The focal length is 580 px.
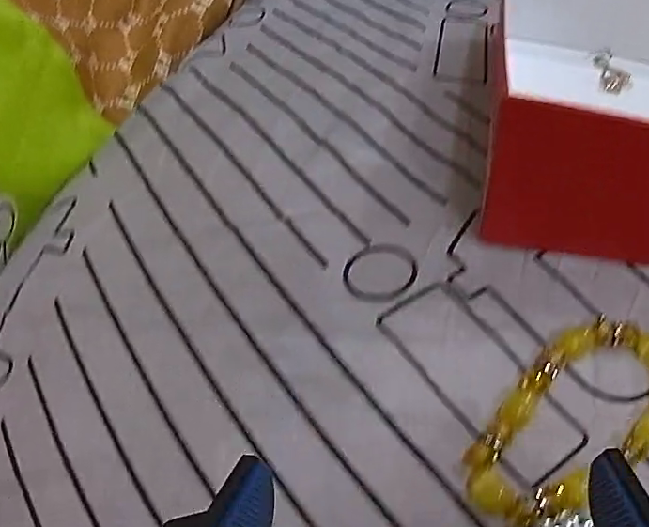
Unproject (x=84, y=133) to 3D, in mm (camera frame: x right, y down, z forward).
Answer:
(-140, -75, 308)

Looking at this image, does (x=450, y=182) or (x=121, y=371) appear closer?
(x=121, y=371)

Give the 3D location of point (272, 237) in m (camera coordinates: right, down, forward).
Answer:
(-0.020, -0.010, 0.222)

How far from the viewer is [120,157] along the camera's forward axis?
264 millimetres

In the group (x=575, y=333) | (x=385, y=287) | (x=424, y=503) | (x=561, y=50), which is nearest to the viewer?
(x=424, y=503)

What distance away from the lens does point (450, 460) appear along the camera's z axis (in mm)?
159

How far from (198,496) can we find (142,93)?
28.2 centimetres

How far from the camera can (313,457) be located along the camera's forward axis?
0.539ft

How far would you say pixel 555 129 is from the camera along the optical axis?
165 mm

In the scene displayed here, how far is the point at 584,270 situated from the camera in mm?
200

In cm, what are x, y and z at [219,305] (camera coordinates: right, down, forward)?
(-3.8, 1.4, 20.3)

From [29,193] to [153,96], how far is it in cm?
9.2

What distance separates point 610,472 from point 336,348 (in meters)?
0.11

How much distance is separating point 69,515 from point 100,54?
12.02 inches

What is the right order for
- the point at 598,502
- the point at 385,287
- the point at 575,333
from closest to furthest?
the point at 598,502
the point at 575,333
the point at 385,287

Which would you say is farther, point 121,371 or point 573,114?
point 121,371

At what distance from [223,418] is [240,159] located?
0.402 ft

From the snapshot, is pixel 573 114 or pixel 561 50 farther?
pixel 561 50

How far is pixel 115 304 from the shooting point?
20.7cm

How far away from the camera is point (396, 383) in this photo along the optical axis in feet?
0.58

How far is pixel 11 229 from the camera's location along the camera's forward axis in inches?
9.45

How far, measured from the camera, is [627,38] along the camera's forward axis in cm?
29.4

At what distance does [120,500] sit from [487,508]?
4.34 inches
